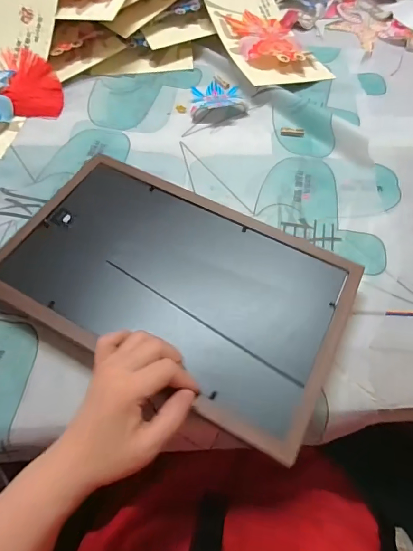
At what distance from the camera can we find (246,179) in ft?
1.635

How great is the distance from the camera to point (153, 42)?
612mm

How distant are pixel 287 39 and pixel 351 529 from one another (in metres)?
0.719

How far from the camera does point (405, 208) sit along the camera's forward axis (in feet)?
1.542

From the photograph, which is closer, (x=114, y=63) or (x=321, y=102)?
(x=321, y=102)

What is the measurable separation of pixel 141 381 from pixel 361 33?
75.3 centimetres

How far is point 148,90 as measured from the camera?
59.2 centimetres

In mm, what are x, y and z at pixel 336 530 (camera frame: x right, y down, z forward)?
(147, 275, 437)

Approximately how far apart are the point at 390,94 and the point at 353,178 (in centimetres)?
22.1

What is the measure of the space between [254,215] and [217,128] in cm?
17.5

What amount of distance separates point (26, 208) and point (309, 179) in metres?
0.376

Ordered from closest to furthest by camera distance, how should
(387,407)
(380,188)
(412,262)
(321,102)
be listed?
1. (387,407)
2. (412,262)
3. (380,188)
4. (321,102)

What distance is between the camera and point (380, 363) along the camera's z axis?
38.4 centimetres

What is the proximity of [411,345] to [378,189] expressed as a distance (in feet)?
0.697

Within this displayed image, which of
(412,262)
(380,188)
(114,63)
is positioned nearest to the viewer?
(412,262)

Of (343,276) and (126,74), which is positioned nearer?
(343,276)

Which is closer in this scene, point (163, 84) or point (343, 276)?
point (343, 276)

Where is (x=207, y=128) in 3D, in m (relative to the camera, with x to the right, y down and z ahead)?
(0.004, -0.229, 0.551)

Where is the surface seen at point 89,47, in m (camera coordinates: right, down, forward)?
(-0.199, -0.397, 0.621)

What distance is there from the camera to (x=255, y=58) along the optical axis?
569mm

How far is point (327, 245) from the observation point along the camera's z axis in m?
0.444

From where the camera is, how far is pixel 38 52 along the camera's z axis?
0.580 m

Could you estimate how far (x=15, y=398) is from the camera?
1.298 ft
